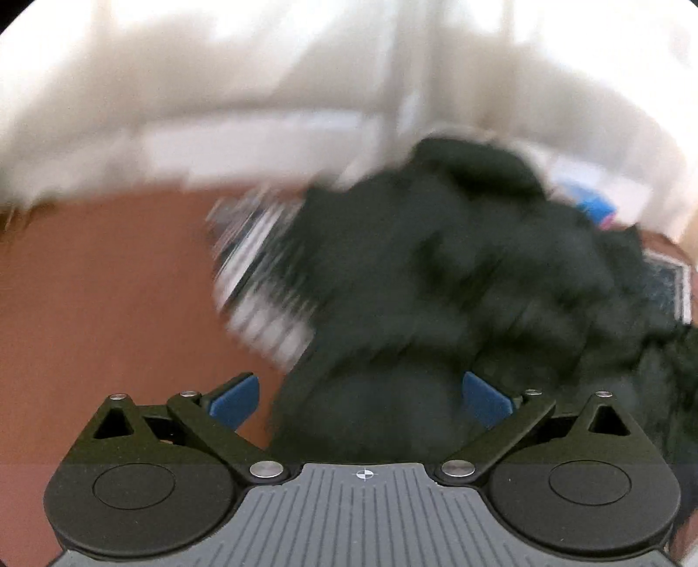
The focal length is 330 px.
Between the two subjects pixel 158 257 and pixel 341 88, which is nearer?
pixel 158 257

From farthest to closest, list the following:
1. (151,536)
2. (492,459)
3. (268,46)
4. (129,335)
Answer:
(268,46) > (129,335) > (492,459) > (151,536)

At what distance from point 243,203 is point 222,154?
0.188m

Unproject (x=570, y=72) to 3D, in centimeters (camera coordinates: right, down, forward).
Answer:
(37.4, -41.2, 38.8)

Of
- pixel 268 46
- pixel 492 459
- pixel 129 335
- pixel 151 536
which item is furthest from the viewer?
pixel 268 46

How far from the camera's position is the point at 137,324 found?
0.244 m

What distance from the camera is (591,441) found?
5.8 cm

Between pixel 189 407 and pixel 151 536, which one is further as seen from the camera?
pixel 189 407

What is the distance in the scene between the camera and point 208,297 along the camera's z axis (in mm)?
277

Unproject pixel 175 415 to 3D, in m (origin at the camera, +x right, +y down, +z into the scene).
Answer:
(-0.055, 0.033, 0.079)

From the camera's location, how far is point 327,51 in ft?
1.257

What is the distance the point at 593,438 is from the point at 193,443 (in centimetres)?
10.4

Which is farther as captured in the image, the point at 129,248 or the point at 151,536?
the point at 129,248

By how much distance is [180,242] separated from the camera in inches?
12.63

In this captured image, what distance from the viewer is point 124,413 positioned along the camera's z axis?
0.240ft

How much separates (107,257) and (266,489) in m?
0.380

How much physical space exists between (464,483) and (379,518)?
20 millimetres

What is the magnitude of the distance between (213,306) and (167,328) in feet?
0.156

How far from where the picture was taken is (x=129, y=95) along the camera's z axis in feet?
1.175

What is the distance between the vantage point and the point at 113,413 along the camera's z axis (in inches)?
2.88

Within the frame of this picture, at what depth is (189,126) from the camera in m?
0.435

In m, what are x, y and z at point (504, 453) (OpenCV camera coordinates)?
(0.033, 0.035, 0.064)

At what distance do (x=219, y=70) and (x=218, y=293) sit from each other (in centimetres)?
37.4
